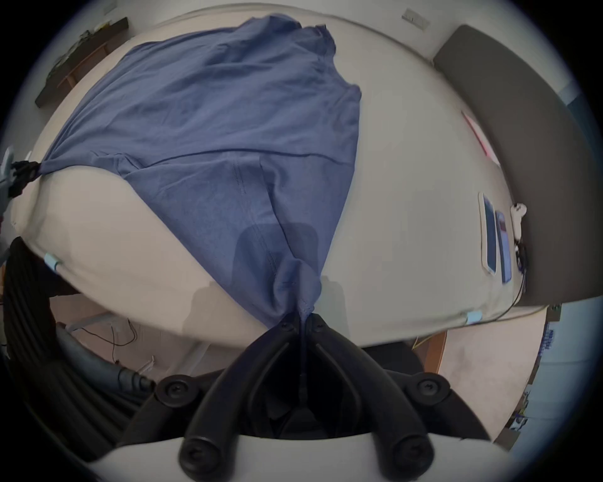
### dist the spot at column 448, row 157 to the spot at column 448, row 153 (cm)?
approx. 1 cm

### Quick one: depth of the spot at column 448, row 157 (cm)?
approx. 21 cm

### Estimate the camera's range to the spot at column 448, row 153. In cm, please.
approx. 21 cm

